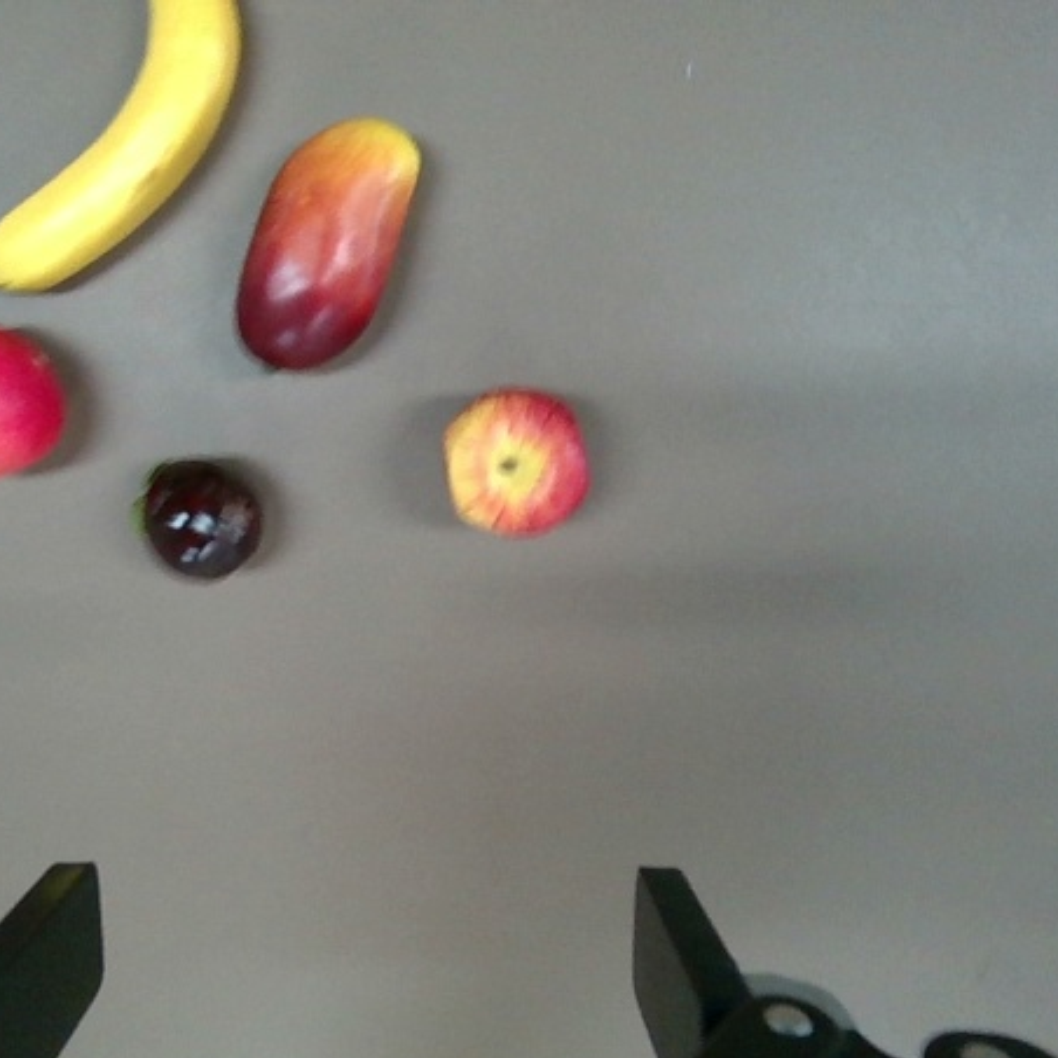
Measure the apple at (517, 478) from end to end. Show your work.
Physical span ≈ 6.7 cm
Opposite edges: (517, 387), (517, 534)
Span in the image = 534 - 387 = 147 px
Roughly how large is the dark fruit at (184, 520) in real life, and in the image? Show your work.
Physical span ≈ 5.7 cm
Opposite edges: (141, 520), (260, 520)
Span in the image = 260 - 141 = 119 px
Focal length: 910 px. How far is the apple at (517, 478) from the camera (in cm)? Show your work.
Depth = focal length * physical span / span in the image = 910 * 6.7 / 147 = 41.5 cm
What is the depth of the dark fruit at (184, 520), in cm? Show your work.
Depth = focal length * physical span / span in the image = 910 * 5.7 / 119 = 43.6 cm
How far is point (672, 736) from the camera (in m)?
0.504
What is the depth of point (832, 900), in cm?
52.5
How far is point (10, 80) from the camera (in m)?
0.435
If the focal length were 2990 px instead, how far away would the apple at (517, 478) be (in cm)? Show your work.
Depth = focal length * physical span / span in the image = 2990 * 6.7 / 147 = 136.3 cm
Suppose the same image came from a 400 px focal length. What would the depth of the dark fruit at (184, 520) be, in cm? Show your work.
Depth = focal length * physical span / span in the image = 400 * 5.7 / 119 = 19.2 cm
